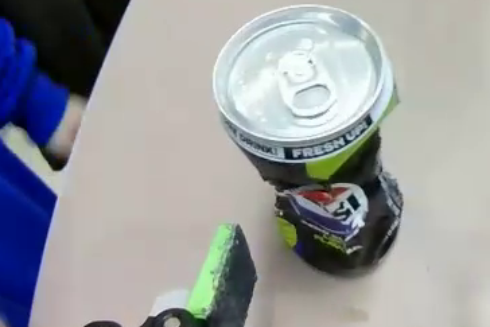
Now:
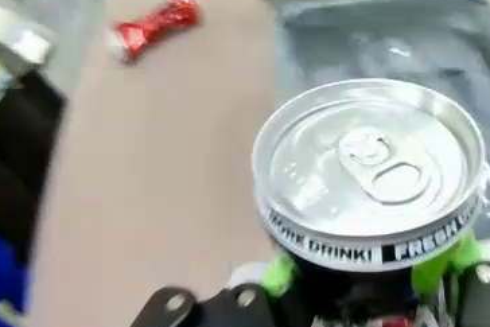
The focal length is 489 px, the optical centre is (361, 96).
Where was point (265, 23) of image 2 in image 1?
out of view
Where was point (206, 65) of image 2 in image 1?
out of view
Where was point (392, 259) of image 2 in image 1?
moved
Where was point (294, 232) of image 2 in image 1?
moved
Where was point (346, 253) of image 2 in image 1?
moved
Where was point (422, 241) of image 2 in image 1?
moved
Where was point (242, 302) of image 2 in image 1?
on the gripper
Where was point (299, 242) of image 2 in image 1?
moved
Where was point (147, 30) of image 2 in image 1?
out of view
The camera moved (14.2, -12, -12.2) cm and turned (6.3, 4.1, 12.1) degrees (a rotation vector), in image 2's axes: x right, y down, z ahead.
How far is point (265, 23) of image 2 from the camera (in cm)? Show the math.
Match in image 1: out of view, so can't triangulate
Depth by eye: about 62.3 cm
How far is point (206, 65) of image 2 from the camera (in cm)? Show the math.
Match in image 1: out of view, so can't triangulate
Depth by eye: about 58.5 cm
